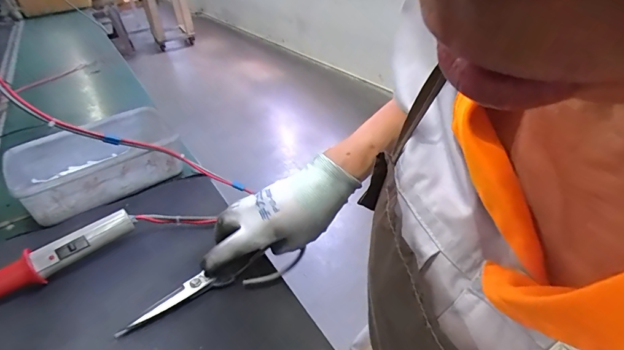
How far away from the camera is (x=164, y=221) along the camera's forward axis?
480 mm

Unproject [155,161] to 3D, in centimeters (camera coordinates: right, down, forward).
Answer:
(-22.7, -2.0, 55.4)

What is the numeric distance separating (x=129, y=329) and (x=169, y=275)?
7.6 centimetres

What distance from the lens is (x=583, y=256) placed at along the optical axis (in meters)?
0.15

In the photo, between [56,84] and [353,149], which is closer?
[353,149]

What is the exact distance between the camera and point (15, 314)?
402 mm

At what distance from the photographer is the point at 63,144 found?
1.992ft

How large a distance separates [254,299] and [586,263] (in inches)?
11.75

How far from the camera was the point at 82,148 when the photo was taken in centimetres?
62.3

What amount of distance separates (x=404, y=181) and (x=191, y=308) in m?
0.27

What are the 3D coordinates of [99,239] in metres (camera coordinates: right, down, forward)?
(-0.244, 0.074, 0.438)

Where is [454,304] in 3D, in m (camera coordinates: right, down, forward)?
(0.069, 0.063, 0.191)

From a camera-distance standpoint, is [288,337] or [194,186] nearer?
[288,337]

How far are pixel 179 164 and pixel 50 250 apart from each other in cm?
21.3

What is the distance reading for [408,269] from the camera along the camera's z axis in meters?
0.18

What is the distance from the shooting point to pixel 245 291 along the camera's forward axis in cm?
39.2

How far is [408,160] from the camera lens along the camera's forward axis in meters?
0.23

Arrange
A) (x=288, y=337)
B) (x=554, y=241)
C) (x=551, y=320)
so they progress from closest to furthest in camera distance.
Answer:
(x=551, y=320), (x=554, y=241), (x=288, y=337)

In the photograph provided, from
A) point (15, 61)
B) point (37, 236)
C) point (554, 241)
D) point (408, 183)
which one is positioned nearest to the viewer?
point (554, 241)

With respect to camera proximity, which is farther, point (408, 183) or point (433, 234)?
point (408, 183)

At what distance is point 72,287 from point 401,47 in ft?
1.39

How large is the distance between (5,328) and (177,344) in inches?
7.51

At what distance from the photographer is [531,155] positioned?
6.80 inches
